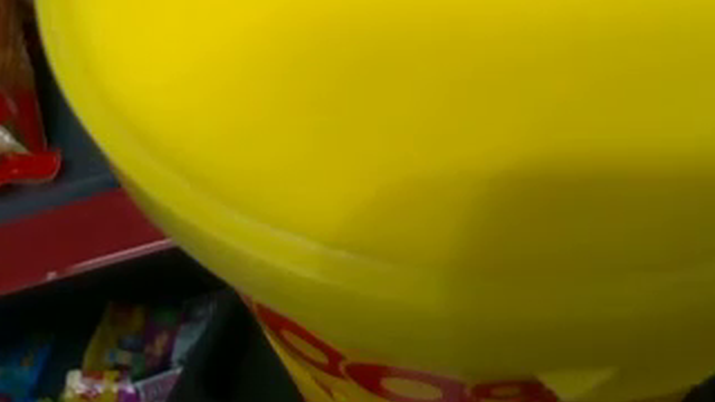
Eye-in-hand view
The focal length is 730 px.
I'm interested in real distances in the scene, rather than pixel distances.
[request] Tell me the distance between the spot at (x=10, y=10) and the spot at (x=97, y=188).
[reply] 14.4 centimeters
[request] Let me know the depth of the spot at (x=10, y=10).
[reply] 45.2 centimeters
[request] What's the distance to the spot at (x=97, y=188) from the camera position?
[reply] 39.0 centimeters
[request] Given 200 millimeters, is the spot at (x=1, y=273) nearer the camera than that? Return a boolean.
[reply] false
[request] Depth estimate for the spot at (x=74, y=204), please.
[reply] 38.9 centimeters
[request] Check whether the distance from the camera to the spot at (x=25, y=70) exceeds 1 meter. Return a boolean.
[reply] false
